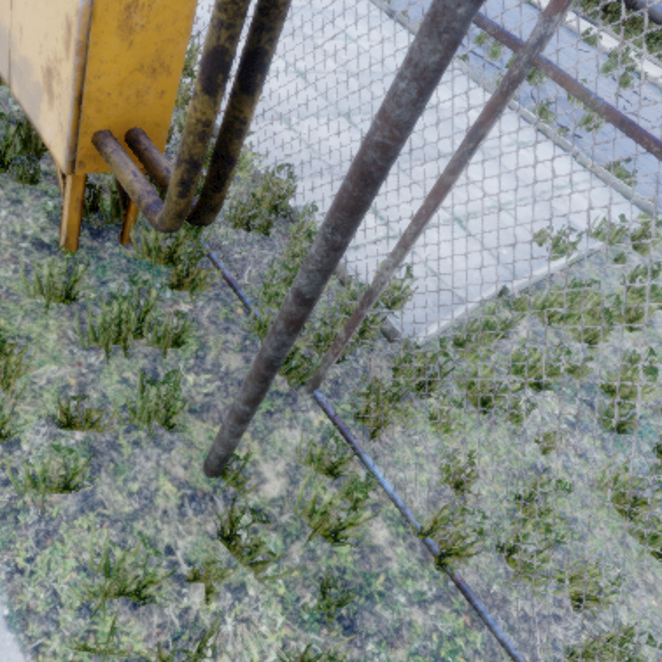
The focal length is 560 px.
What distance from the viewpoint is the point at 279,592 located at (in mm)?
2969

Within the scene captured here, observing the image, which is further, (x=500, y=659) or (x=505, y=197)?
(x=505, y=197)

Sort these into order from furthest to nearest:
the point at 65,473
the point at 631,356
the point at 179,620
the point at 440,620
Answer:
1. the point at 631,356
2. the point at 440,620
3. the point at 65,473
4. the point at 179,620

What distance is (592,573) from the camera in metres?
3.51

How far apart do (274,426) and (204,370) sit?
22.6 inches

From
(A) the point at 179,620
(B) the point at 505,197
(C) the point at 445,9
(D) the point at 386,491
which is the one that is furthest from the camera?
(B) the point at 505,197

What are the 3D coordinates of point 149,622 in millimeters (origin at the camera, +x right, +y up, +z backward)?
(-832, -1304, -2656)

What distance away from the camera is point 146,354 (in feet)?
11.5

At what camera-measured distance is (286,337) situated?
2.31 m

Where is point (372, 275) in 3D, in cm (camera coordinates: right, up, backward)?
(35, 51, -492)

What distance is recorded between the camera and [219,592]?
8.60ft

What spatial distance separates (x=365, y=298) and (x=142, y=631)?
6.35 feet

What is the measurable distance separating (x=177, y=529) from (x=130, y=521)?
0.24m

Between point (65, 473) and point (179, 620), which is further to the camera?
point (65, 473)

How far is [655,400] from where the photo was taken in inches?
212

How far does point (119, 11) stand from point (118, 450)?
7.47ft

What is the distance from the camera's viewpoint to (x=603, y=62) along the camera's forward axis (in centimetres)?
1494

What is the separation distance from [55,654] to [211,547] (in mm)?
747

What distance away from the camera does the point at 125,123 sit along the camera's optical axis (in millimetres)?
3112

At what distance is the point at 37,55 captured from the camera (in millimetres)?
2947

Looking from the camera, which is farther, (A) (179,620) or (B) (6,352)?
(B) (6,352)

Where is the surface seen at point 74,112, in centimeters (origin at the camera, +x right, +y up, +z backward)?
(-139, 118, -286)

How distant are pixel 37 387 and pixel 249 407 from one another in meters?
1.32
